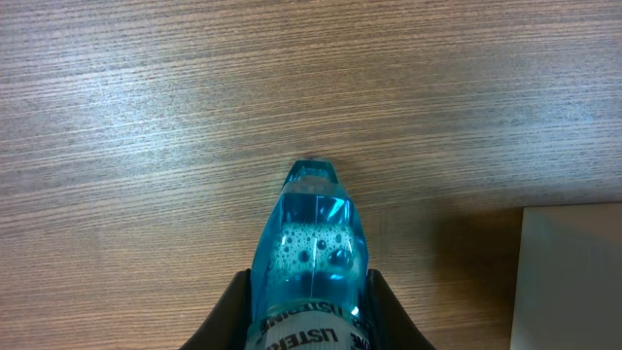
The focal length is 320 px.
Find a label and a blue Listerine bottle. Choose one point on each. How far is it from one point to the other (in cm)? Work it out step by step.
Label: pixel (307, 327), depth ≈ 7.2 cm
Blue Listerine bottle: pixel (309, 262), depth ≈ 8.5 cm
Offset across the image ≈ 1.1 cm
Depth offset = 8.5 - 7.2 = 1.3 cm
Distance = √(offset across the image² + depth offset²) = √(1.1² + 1.3²) = 1.7 cm
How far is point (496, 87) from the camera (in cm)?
21.2
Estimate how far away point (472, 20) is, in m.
0.203
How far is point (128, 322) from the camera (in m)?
0.231
